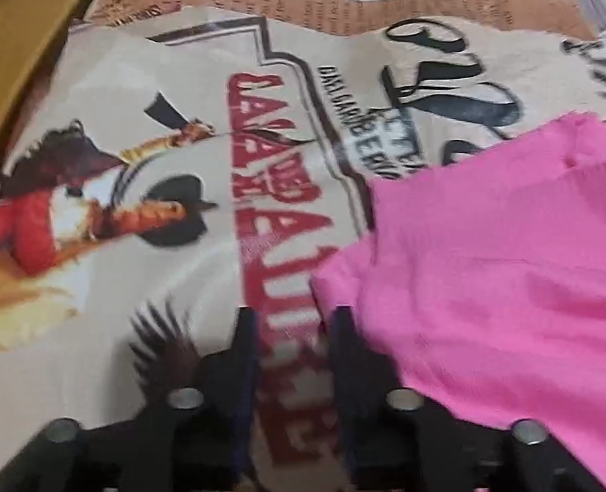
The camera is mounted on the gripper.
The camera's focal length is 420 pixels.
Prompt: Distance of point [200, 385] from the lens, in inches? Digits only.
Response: 3.4

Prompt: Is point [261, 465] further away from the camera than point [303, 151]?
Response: No.

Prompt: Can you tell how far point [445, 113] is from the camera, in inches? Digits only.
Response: 7.8

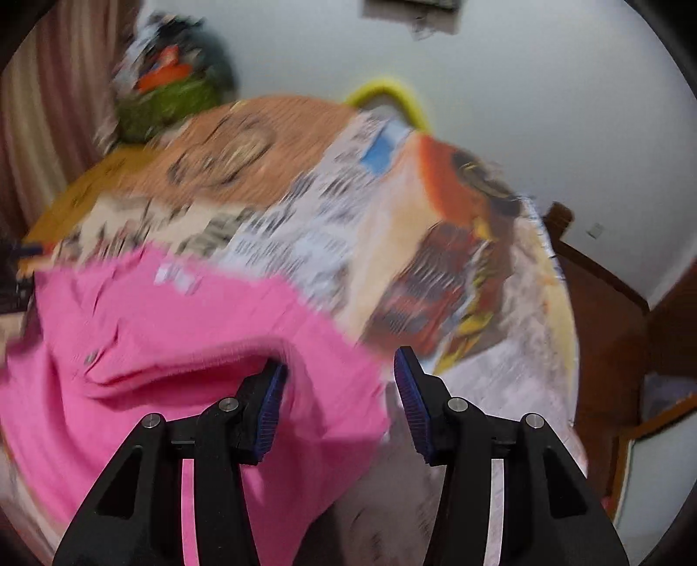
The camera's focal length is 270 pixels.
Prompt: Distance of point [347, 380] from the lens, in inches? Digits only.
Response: 5.8

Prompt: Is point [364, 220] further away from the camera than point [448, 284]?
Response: Yes.

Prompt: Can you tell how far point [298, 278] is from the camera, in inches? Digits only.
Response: 8.2

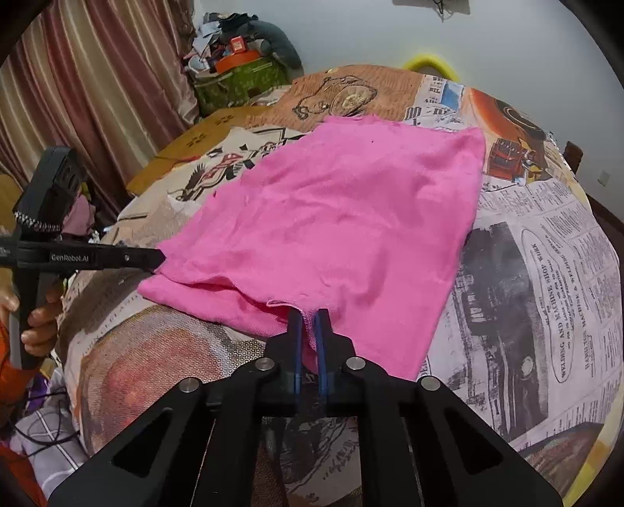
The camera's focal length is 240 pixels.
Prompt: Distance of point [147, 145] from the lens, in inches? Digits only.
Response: 49.2

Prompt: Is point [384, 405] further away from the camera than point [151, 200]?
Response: No.

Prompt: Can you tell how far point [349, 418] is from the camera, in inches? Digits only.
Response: 4.3

